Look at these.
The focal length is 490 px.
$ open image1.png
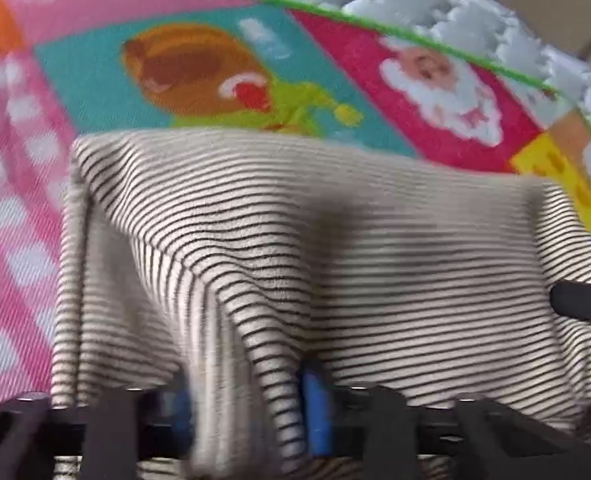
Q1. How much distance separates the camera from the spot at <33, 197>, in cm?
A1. around 18.9 cm

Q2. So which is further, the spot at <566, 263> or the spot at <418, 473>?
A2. the spot at <566, 263>

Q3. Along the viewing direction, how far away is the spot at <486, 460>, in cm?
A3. around 7.3 cm

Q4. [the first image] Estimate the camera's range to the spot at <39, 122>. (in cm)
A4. around 21.1 cm

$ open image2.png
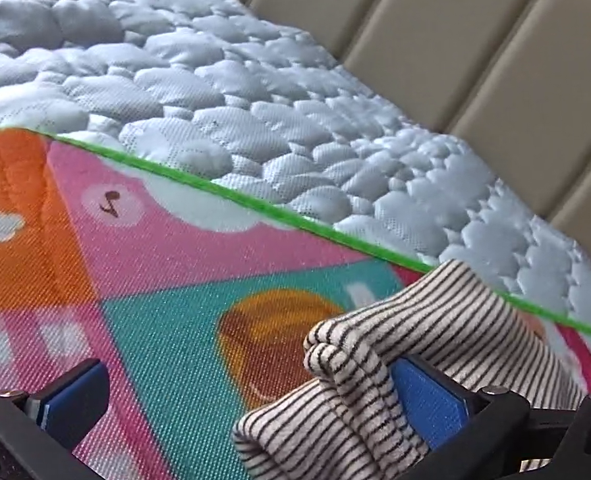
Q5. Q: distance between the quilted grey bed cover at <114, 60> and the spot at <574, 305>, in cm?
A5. around 50.9 cm

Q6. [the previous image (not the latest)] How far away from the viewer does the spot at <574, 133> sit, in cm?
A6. around 45.1 cm

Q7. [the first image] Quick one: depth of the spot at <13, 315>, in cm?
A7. around 15.7 cm

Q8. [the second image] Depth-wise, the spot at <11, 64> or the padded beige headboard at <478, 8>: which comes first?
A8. the spot at <11, 64>

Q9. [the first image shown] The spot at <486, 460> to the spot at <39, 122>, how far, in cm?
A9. around 22.8 cm

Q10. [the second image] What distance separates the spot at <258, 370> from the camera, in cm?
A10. around 20.2 cm

